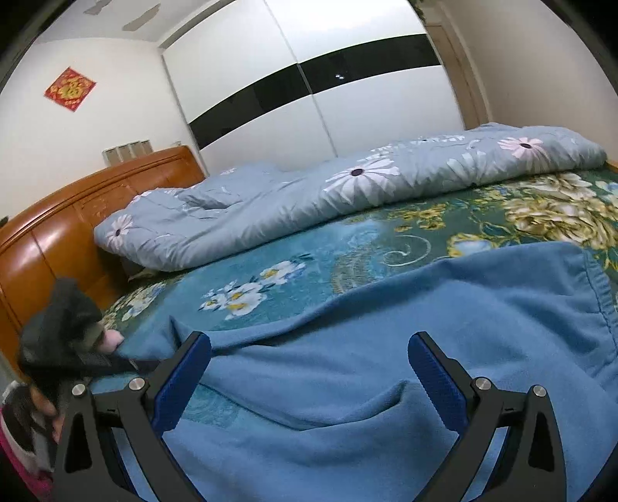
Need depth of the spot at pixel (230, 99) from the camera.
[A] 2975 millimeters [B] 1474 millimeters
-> B
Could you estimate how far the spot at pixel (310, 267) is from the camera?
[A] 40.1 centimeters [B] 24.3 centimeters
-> A
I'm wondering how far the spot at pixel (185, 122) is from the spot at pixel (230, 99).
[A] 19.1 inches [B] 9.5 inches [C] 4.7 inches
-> A
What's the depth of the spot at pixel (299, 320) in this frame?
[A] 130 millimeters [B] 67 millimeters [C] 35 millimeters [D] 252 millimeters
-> D
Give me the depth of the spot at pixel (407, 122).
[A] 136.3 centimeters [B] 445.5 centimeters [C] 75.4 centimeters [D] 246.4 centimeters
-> A
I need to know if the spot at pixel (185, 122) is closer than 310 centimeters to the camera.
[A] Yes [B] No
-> A
